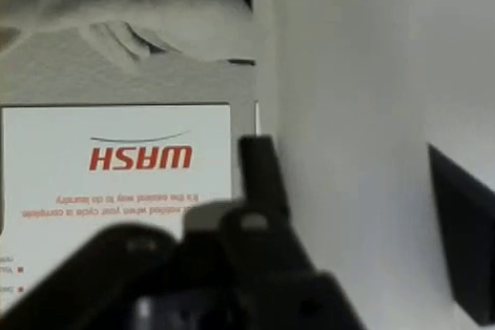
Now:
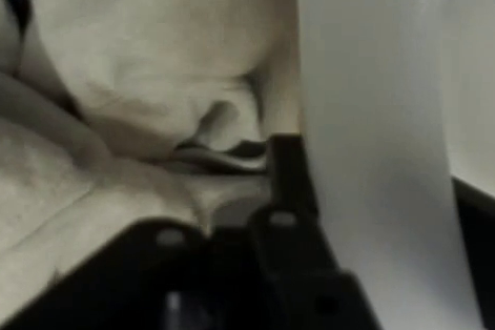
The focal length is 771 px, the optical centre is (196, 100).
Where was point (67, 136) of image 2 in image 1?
out of view
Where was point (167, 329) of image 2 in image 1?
on the gripper
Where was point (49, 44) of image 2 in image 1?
out of view
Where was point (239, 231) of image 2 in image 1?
on the gripper
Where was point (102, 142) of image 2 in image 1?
out of view
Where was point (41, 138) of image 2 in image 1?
out of view
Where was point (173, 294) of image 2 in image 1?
on the gripper
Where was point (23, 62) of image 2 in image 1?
out of view
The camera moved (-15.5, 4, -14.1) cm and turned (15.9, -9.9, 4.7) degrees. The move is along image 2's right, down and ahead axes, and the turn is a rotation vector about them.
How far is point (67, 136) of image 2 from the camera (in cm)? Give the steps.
Match in image 1: out of view, so can't triangulate
Depth ≈ 28.9 cm
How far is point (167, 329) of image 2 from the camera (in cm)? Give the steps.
Match in image 1: it moves with the camera, so can't triangulate
Depth ≈ 11.7 cm
